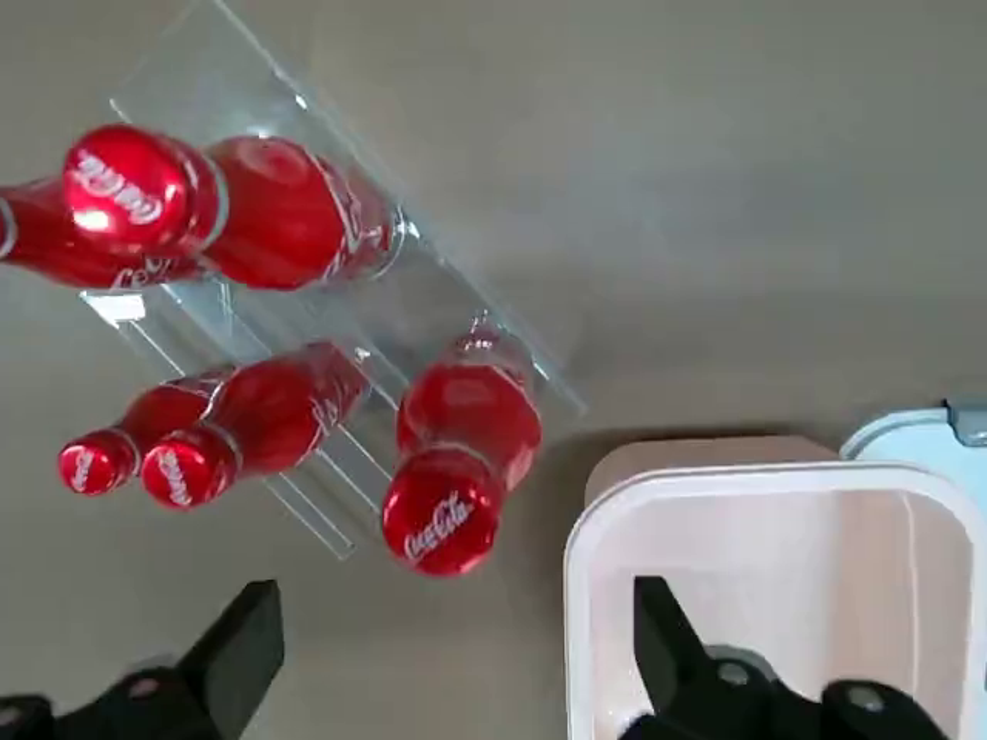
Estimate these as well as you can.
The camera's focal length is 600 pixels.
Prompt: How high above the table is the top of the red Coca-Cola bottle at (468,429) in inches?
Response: It reaches 13.1 inches.

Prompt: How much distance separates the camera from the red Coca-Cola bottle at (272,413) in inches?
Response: It's 10.1 inches away.

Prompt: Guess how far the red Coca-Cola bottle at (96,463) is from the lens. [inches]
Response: Around 10.8 inches.

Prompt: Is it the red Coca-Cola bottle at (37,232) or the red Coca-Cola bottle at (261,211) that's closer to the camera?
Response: Pretty sure it's the red Coca-Cola bottle at (261,211).

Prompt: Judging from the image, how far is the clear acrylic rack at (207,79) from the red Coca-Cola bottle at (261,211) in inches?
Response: Approximately 14.1 inches.

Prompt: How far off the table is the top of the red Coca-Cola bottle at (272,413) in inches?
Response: It reaches 10.7 inches.

